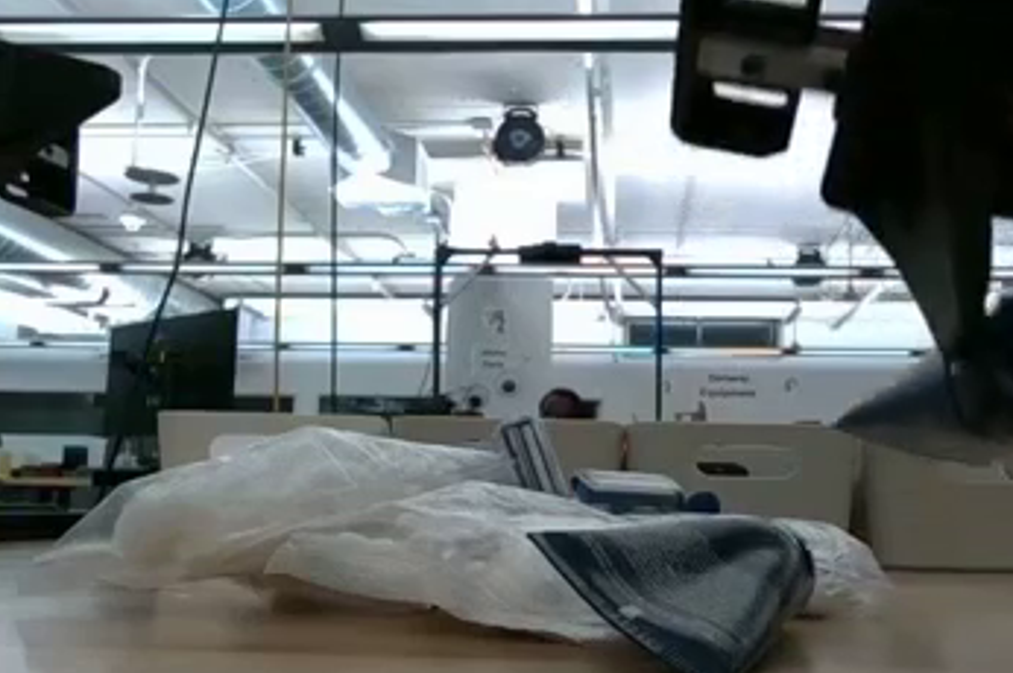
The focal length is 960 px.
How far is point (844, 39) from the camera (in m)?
0.234
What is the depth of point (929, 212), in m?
0.205
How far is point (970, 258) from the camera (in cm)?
19.2
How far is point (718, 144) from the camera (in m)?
0.262
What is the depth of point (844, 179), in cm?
24.5
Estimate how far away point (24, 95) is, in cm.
36.6
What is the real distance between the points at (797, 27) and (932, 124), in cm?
5.5
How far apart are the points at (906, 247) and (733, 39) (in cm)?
7.1
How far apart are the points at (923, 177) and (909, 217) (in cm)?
1.0
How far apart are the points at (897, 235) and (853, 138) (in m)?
0.028
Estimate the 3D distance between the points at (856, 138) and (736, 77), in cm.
3.6
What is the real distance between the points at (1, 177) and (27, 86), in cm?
6.0
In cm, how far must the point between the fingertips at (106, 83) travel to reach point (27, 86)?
2.8
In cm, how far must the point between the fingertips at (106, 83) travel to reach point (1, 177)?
7.4
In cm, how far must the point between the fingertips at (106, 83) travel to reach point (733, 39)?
26.7
